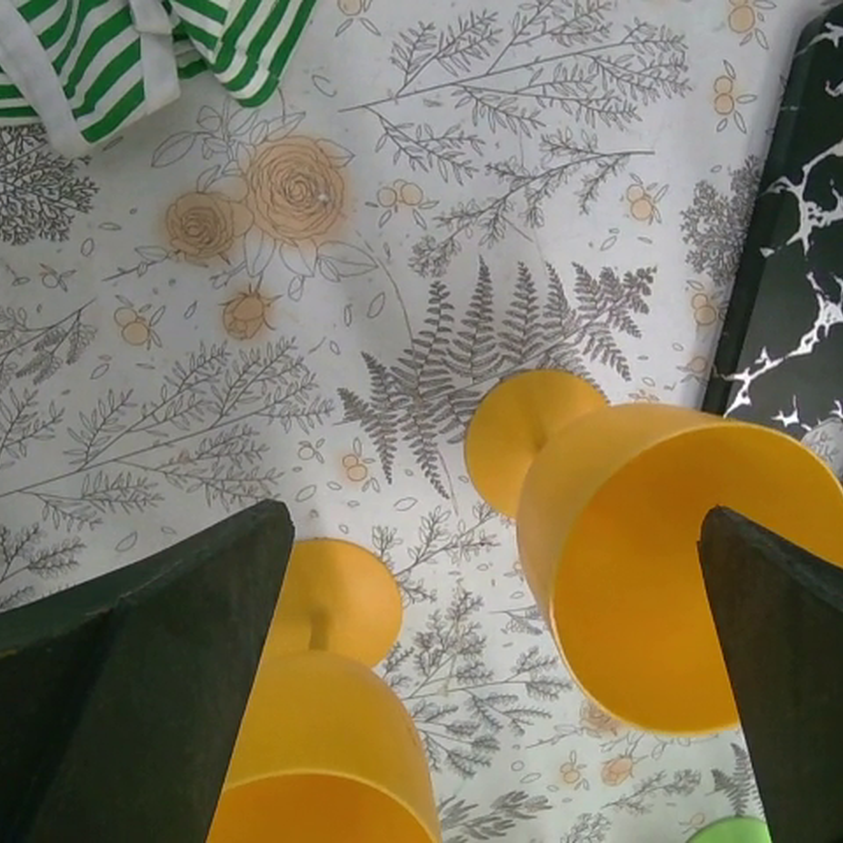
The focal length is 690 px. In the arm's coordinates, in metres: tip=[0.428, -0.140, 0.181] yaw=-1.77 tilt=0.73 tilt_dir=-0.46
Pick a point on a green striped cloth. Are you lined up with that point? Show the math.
Green striped cloth: at (79, 65)
Going straight down, the gripper lands at: (407, 408)
Gap right in the picture ≈ -0.117 m
Gap up in the picture ≈ 0.131 m
Picture right, in the arm's axes = (cos(yaw), sin(yaw)) = (cos(-1.77), sin(-1.77)) = (-0.198, -0.980)
Picture up, in the arm's axes = (-sin(yaw), cos(yaw)) = (0.980, -0.198)
Move = gap right · picture right + gap up · picture up = -0.117 · (-0.198, -0.980) + 0.131 · (0.980, -0.198) = (0.152, 0.089) m
Target = tip + move = (0.428, -0.140) + (0.152, 0.089) = (0.580, -0.051) m
Length of the move = √(0.152² + 0.089²) = 0.176 m
Lined up (within 0.02 m)? 0.176 ≥ 0.02, so no
